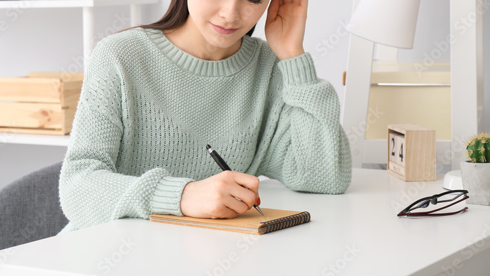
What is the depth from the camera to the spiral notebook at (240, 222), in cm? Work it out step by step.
Opposite edges: (150, 220), (310, 220)
Physical size parallel to the image plane ≈ 26.8 cm
Apparent size = 310 − 150 = 160 px
Focal length ≈ 1630 px
Distance from the camera = focal length × physical size ÷ apparent size = 1630 × 26.8 ÷ 160 = 273.0 cm
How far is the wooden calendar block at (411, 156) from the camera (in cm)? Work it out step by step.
Opposite edges: (411, 124), (411, 181)
Physical size parallel to the image plane ≈ 10.8 cm
Apparent size = 181 − 124 = 57 px
Distance from the camera = focal length × physical size ÷ apparent size = 1630 × 10.8 ÷ 57 = 308.8 cm
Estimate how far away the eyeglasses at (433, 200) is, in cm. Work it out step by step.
Opposite edges: (397, 214), (468, 208)
Physical size parallel to the image plane ≈ 12.4 cm
Apparent size = √((468 − 397)² + (214 − 208)²) = 71 px
Distance from the camera = focal length × physical size ÷ apparent size = 1630 × 12.4 ÷ 71 = 284.7 cm
